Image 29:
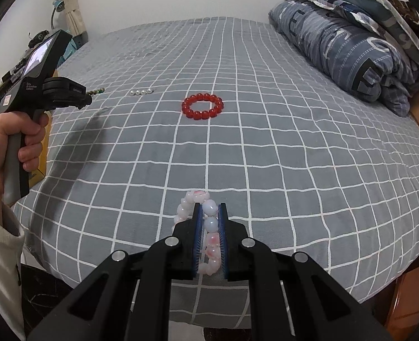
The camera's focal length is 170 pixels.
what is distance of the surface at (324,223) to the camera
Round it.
About 0.17 meters.
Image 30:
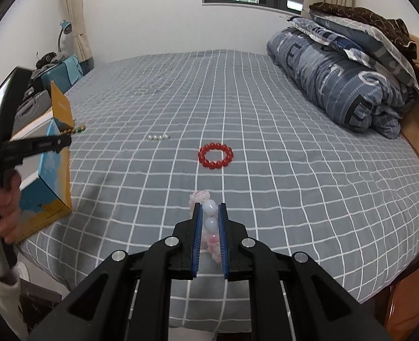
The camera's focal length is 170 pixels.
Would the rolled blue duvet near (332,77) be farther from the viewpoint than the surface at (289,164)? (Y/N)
Y.
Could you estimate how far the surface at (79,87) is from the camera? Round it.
About 0.82 meters.
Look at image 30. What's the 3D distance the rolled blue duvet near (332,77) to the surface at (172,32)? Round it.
About 1.07 meters.
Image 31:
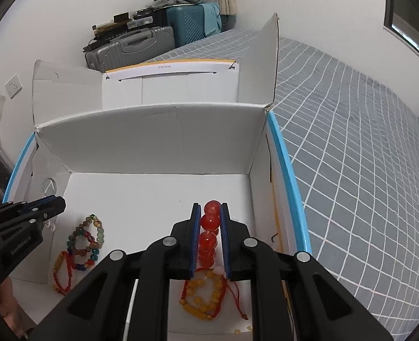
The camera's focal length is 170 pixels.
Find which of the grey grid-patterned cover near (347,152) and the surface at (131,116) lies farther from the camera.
The grey grid-patterned cover near (347,152).
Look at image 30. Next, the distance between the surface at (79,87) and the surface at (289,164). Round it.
About 1.30 meters.
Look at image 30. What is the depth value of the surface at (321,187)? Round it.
About 0.30 meters.
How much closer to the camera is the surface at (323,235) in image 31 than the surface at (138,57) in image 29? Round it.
0.34 meters.
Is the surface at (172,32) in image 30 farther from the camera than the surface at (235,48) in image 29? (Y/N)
Y.
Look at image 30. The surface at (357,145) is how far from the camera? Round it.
About 0.38 meters.
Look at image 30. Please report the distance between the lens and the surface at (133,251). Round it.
About 0.22 meters.
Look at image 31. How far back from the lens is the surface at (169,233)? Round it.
About 0.20 meters.
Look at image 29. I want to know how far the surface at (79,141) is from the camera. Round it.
About 0.25 meters.
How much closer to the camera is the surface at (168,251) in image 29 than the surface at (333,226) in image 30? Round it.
0.17 meters.
